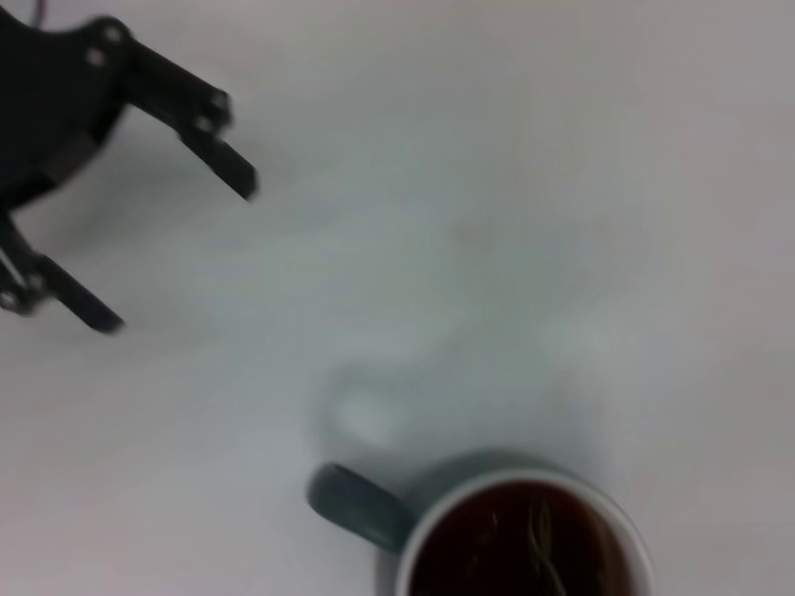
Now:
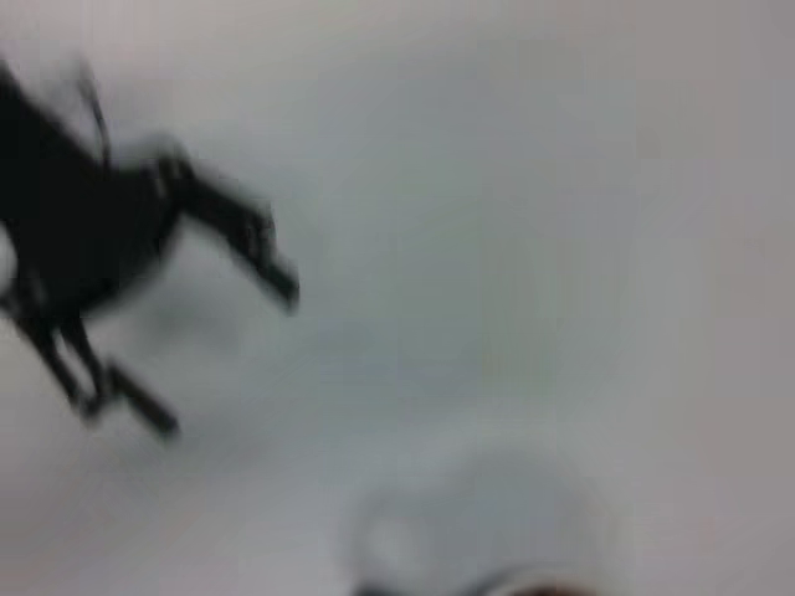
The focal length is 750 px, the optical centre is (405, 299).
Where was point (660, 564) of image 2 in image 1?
[646, 442]
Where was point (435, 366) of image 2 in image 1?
[418, 227]
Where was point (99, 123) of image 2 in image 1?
out of view
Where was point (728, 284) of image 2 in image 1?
[759, 135]
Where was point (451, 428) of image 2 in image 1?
[433, 296]
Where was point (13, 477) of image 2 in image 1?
out of view
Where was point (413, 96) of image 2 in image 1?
out of view
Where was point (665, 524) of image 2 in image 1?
[656, 401]
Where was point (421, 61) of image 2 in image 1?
out of view
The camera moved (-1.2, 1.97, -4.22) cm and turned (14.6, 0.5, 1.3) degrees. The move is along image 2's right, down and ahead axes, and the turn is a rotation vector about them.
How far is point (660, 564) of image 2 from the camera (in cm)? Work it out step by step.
Match in image 1: (646, 442)
Lens distortion: small
Corrected for the turn = (646, 442) rotated by (-14.6, -0.5, -1.3) degrees = (665, 648)
Shift in y = 648 - 564 = 84 px
Pixels from centre = 648 - 299 = 349 px
Depth = (focal length × move down - pixels from centre × move ahead) / shift = (750 × 1.97 - 349 × (-4.22)) / 84 = (1477.5 - (-1472.78)) / 84 = 2950.28 / 84 = 35.1 cm
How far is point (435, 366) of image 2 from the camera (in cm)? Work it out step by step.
Match in image 1: (418, 227)
Lens distortion: small
Corrected for the turn = (418, 227) rotated by (-14.6, -0.5, -1.3) degrees = (412, 419)
Shift in y = 419 - 366 = 53 px
Pixels from centre = 419 - 299 = 120 px
Depth = (focal length × move down - pixels from centre × move ahead) / shift = (750 × 1.97 - 120 × (-4.22)) / 53 = (1477.5 - (-506.4)) / 53 = 1983.9 / 53 = 37.4 cm
